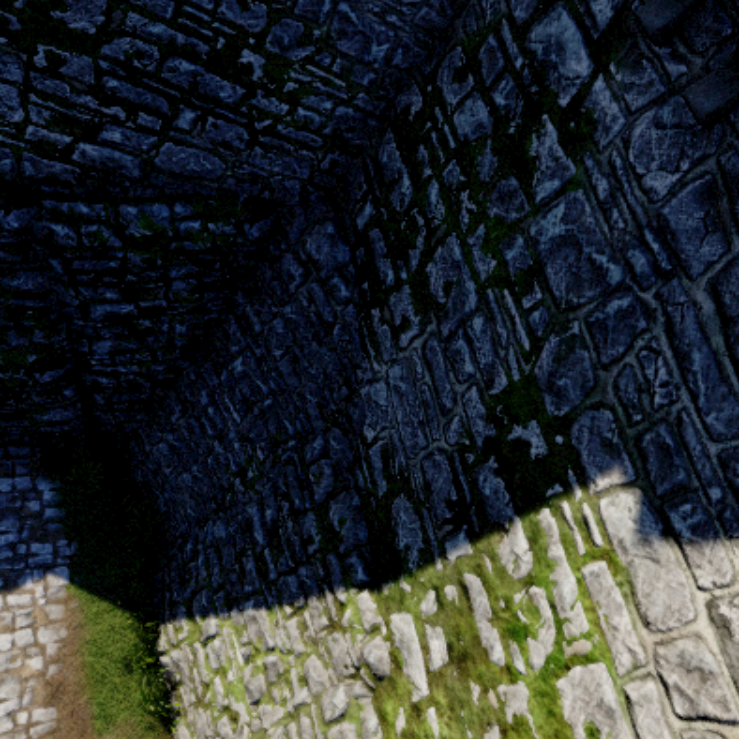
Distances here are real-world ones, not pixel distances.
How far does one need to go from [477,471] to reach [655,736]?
3.07m

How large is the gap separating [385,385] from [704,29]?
207 inches

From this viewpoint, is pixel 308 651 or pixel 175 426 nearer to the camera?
pixel 308 651

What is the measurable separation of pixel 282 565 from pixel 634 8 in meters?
8.36

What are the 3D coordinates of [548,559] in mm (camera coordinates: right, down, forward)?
(1791, 1896, 5630)

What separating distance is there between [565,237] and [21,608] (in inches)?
423

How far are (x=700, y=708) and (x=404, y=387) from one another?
194 inches

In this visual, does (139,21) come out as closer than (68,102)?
Yes

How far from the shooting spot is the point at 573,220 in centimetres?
581

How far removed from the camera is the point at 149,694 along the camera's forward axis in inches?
431

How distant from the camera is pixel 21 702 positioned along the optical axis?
10.2 metres

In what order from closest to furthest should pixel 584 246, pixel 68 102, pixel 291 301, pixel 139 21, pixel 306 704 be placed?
pixel 584 246
pixel 139 21
pixel 68 102
pixel 306 704
pixel 291 301

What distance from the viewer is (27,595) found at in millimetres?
11057

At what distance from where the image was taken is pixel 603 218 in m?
5.50

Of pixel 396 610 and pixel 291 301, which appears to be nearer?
pixel 396 610

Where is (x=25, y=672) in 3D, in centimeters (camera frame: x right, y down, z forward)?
(-553, 501, 1045)

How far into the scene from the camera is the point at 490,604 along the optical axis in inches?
246

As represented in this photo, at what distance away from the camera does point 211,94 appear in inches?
323

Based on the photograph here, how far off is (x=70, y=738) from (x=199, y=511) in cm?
404

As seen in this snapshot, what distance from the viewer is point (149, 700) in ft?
35.5

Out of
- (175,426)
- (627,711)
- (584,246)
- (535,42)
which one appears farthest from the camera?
(175,426)

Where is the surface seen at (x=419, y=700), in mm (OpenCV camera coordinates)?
(632, 4093, 7093)

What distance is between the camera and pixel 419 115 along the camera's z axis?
8.18 metres
